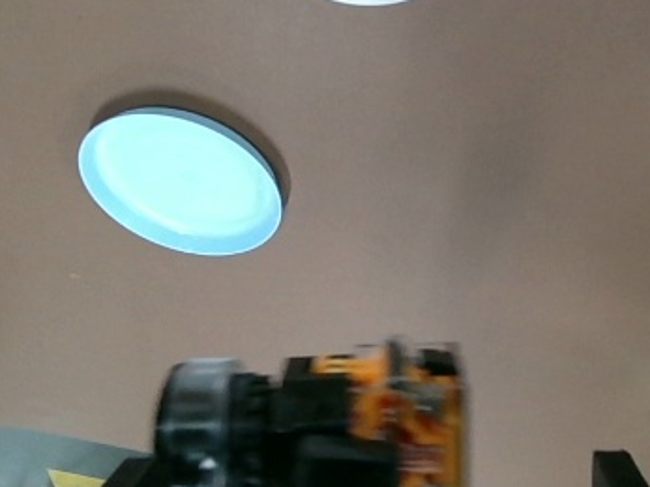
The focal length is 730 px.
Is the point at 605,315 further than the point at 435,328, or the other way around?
the point at 435,328

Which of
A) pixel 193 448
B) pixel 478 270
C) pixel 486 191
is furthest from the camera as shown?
pixel 478 270

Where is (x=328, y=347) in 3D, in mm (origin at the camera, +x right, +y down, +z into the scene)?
(7, 128, 912)

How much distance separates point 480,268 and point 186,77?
338 mm

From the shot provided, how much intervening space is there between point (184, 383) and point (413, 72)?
375 millimetres

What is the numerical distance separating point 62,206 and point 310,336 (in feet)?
1.029

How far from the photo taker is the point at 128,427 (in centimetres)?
122.3

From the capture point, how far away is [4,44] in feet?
2.040

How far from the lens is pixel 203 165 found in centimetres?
69.0

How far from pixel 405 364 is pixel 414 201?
1.425 feet

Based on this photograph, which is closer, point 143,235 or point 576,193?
point 576,193

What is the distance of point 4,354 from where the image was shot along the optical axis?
1087 mm

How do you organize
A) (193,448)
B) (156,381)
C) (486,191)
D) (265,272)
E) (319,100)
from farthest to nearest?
(156,381) > (265,272) > (486,191) > (319,100) > (193,448)

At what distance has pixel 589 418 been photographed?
93.8cm

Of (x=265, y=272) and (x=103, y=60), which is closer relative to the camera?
(x=103, y=60)

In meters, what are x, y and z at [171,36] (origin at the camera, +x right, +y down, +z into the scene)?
(-0.119, -0.162, 0.579)

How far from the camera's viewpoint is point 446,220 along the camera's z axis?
2.238 feet

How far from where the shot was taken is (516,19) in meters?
0.498

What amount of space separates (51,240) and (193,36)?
1.190 ft

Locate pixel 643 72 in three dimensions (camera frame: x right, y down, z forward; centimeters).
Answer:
(23.6, -12.7, 50.7)

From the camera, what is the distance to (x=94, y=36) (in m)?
0.594

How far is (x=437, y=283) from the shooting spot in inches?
30.08

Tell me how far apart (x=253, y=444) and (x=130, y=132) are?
1.623 ft
